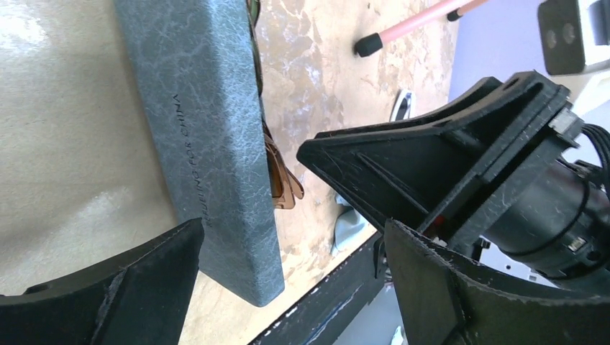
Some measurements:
- Fingertips to the grey case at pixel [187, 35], what's the distance in inches? Format: JSON
- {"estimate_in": 3.6}
